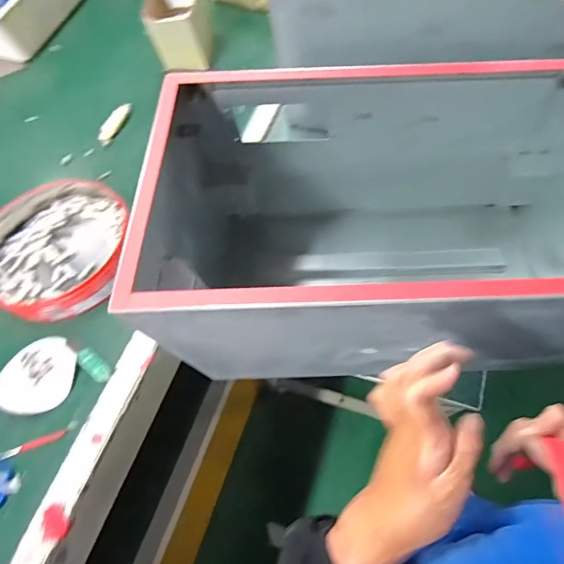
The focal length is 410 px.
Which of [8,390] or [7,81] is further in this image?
[7,81]

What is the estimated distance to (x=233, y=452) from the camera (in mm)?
1238

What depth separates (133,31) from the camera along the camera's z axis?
1.069 metres

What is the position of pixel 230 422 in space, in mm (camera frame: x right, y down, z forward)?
(-135, 405, 1252)

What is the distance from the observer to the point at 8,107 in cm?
97.3

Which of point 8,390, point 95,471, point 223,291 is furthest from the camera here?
point 8,390

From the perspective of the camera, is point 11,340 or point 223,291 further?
point 11,340

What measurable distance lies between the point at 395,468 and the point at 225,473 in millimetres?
1032

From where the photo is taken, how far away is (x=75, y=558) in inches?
25.58

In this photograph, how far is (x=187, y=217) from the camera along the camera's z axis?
564 mm

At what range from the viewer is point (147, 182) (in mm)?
444

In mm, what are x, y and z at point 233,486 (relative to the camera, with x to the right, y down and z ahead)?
(-122, 568, 1214)

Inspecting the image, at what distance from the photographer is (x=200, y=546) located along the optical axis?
1164mm

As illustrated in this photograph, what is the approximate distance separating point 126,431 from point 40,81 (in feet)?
2.668

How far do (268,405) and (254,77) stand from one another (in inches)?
38.25

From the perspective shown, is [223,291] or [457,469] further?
[223,291]

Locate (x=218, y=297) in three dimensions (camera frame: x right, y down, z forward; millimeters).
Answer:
(-53, 12, 374)

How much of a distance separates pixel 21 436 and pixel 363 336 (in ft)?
1.832

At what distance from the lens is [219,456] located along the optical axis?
48.51 inches

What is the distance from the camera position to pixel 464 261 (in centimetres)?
65.9

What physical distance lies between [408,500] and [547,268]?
1.708ft

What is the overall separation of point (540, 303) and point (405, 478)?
196mm

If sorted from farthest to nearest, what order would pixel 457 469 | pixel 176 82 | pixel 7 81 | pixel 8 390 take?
1. pixel 7 81
2. pixel 8 390
3. pixel 176 82
4. pixel 457 469
